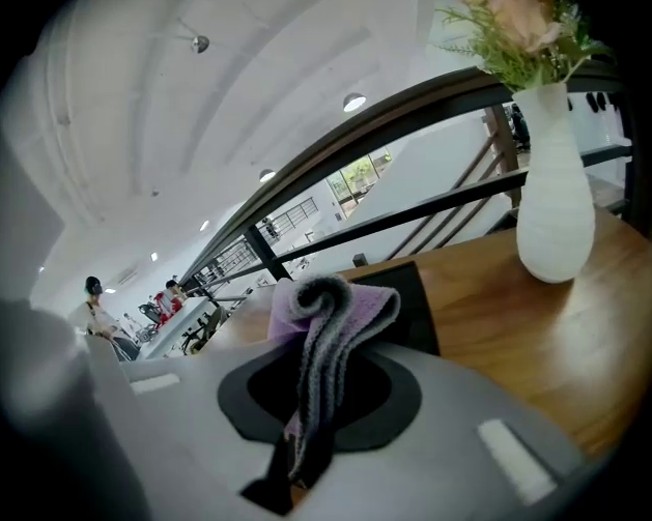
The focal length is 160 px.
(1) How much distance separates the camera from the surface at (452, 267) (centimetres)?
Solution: Its depth is about 23.7 cm.
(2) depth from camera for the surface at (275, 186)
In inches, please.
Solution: 16.9 in from the camera.
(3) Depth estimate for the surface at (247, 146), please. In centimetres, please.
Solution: Estimated at 395.8 cm.
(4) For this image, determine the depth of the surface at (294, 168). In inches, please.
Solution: Its depth is about 14.9 in.
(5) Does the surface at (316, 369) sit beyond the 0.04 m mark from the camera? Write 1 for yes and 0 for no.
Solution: 1
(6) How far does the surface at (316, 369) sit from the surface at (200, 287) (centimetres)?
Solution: Close to 227.2 cm.
